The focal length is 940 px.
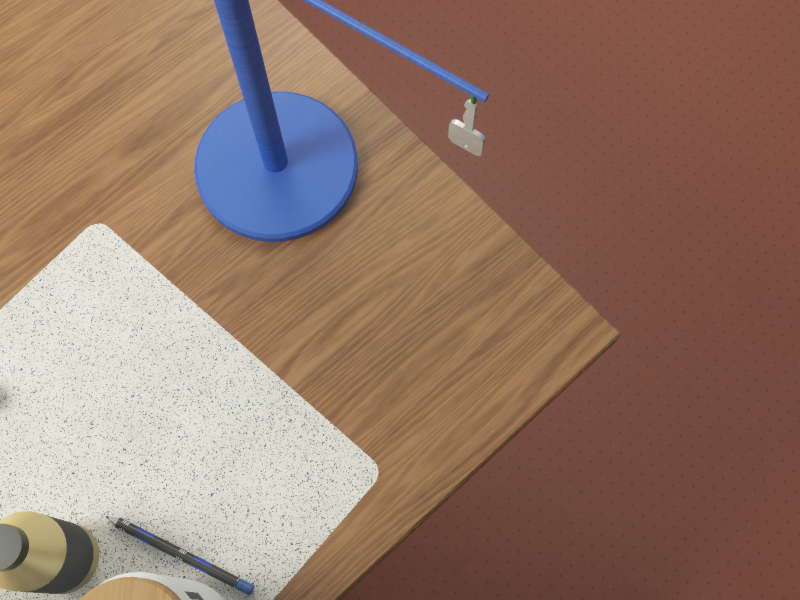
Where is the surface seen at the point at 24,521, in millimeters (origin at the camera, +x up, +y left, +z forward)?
(-151, 257, 641)

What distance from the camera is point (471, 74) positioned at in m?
1.674

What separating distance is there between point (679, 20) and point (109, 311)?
1.293 m

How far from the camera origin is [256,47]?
654 mm

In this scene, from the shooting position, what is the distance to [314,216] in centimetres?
81.1

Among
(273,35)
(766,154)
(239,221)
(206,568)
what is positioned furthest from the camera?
(766,154)

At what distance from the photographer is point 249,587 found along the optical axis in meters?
0.718

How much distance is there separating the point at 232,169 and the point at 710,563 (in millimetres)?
986

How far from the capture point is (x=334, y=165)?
32.53 inches

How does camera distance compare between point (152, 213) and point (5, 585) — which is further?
point (152, 213)

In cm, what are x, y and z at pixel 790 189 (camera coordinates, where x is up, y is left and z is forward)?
(18.9, -66.6, 160.2)

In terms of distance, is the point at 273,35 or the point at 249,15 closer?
the point at 249,15

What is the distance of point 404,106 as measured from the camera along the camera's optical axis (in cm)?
165.4

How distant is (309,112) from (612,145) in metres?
0.911

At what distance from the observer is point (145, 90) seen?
86.6 centimetres

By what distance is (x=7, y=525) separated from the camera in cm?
61.6

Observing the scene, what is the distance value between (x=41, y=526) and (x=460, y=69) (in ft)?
4.036
